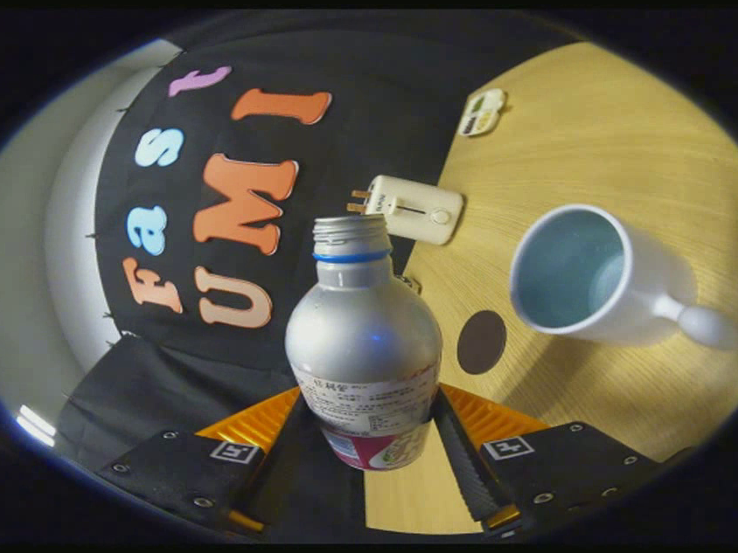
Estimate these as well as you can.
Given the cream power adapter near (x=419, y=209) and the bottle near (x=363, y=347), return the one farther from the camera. cream power adapter
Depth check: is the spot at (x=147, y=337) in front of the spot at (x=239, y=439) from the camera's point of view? no
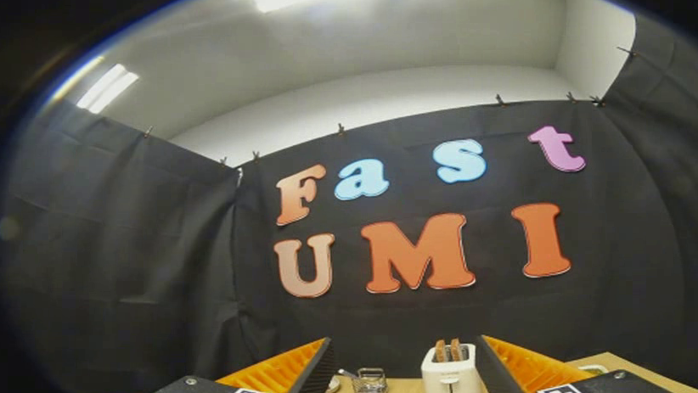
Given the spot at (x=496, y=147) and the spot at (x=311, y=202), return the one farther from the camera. spot at (x=311, y=202)
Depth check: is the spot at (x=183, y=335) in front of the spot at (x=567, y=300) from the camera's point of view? no
